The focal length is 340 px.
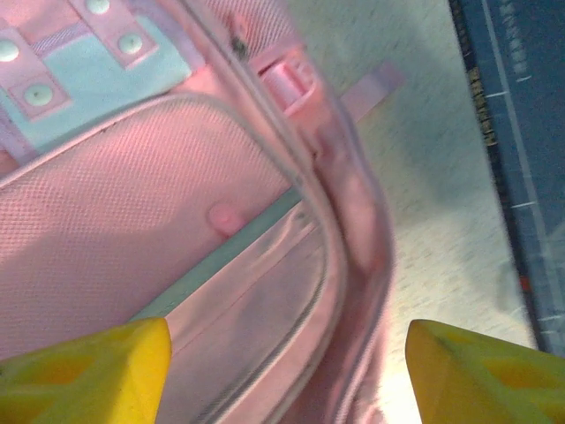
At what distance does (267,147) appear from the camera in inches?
7.87

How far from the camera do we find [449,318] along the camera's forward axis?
0.900 ft

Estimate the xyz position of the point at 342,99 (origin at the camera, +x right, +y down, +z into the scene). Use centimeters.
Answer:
(5.1, -9.6, 29.2)

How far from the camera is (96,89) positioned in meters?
0.20

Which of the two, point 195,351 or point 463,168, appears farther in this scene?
point 463,168

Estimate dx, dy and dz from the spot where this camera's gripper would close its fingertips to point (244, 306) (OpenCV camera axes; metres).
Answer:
(-0.020, 0.012, 0.075)

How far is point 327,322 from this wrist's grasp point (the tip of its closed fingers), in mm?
107

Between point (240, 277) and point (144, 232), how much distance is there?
0.05 meters

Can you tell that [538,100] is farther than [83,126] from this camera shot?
No

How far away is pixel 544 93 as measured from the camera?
5.58 inches

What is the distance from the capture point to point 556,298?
0.479ft

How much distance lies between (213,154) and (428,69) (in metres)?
0.25

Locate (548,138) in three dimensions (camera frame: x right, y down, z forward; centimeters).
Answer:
(11.1, -3.1, 14.2)

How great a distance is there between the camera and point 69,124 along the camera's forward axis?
0.610 feet

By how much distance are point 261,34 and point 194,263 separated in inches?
6.24

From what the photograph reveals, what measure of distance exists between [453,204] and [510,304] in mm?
97

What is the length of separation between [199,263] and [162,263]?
0.70 inches

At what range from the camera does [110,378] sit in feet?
0.22

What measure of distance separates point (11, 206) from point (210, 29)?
14.8cm

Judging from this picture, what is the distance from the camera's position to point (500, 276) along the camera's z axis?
0.29 meters

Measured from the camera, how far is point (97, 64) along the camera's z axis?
0.20 m

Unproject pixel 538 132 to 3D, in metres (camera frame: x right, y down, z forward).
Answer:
(0.108, -0.034, 0.143)

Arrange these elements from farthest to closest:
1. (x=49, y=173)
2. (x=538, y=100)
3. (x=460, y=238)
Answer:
(x=460, y=238), (x=49, y=173), (x=538, y=100)

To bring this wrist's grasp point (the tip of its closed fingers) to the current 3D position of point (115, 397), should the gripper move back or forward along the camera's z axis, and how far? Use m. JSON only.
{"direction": "back", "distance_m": 0.026}

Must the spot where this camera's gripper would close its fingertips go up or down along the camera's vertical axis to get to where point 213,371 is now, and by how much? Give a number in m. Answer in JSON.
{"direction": "down", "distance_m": 0.039}

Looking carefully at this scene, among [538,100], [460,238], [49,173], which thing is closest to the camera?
[538,100]

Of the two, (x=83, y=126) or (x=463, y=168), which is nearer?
(x=83, y=126)
